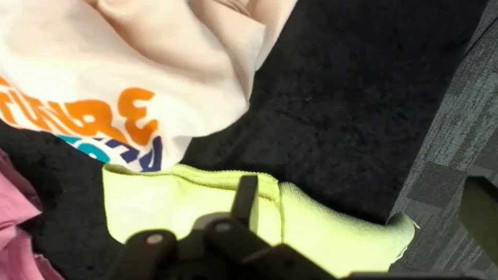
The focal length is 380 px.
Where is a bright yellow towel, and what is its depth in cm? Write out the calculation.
Position in the image: (162, 199)
Opposite edges: (104, 194), (409, 242)
Span in pixels = √((409 - 104)² + (242 - 194)²) = 309 px
Real span ≈ 27.0 cm
Distance = focal length · real span / span in pixels = 380 · 27.0 / 309 = 33.2 cm
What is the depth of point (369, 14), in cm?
25.9
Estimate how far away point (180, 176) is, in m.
0.311
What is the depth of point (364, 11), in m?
0.258
